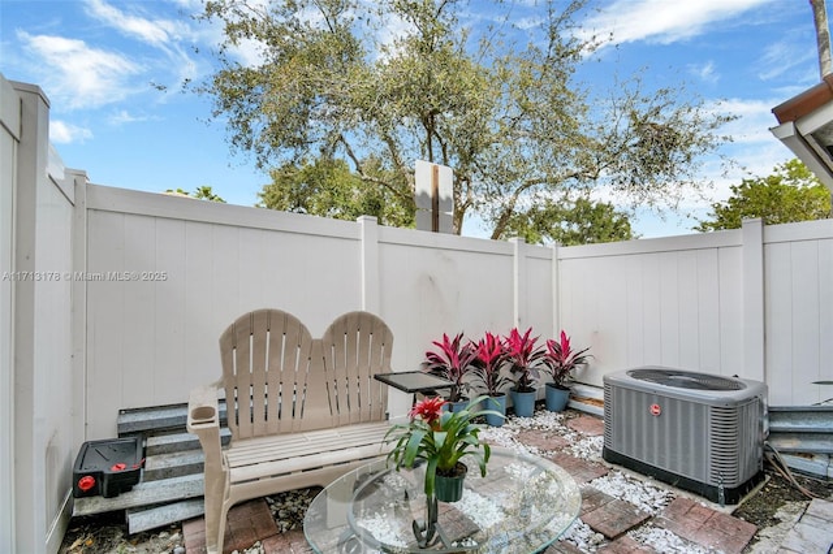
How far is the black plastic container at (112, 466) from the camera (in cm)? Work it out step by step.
Edges: (73, 466), (143, 466)
Real span ≈ 34.1 cm
Apparent span = 143 - 73 = 70 px
Focal length ≈ 390 px
Depth = focal length · real span / apparent span = 390 · 34.1 / 70 = 190.0 cm
